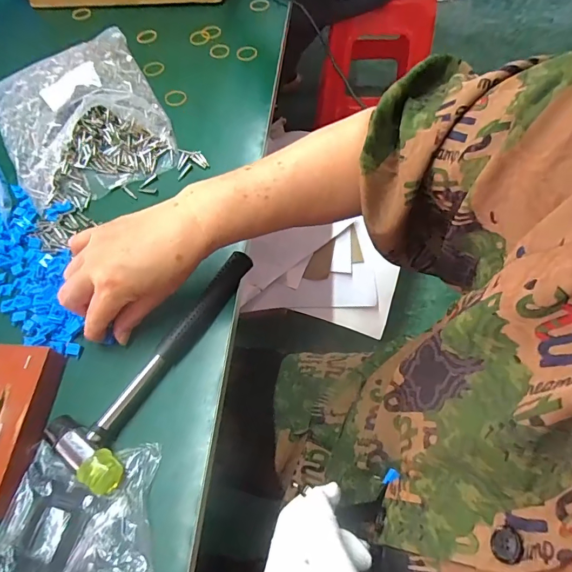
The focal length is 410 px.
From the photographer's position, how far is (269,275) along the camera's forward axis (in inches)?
36.66

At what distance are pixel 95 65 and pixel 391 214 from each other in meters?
0.48

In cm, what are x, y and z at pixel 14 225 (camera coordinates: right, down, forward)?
(-31.5, -7.0, 47.0)

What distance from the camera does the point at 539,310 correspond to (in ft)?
0.70

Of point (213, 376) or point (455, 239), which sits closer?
point (455, 239)

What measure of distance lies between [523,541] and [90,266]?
34.6 cm

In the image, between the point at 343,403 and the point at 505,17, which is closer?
the point at 343,403

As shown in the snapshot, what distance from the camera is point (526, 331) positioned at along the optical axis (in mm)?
224

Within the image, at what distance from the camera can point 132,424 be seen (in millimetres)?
359

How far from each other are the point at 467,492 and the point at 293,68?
5.688 feet

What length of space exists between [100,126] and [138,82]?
3.41 inches

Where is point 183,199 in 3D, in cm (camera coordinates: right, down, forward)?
(-8.9, -7.5, 35.8)

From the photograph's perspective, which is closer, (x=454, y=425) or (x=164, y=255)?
(x=454, y=425)

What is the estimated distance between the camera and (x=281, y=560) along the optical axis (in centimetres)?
28.2

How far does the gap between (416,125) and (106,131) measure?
1.338ft

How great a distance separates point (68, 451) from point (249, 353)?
285mm

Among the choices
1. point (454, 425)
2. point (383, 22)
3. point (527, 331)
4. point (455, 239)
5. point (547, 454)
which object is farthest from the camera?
point (383, 22)

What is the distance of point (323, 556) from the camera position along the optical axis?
268mm

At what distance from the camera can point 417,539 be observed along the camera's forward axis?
0.806ft

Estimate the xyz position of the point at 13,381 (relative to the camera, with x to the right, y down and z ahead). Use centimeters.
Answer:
(-23.9, 8.4, 35.2)

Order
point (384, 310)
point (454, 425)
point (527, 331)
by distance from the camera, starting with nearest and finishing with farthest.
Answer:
1. point (527, 331)
2. point (454, 425)
3. point (384, 310)

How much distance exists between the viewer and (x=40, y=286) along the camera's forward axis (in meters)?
0.42

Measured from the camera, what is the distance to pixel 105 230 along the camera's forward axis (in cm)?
36.1
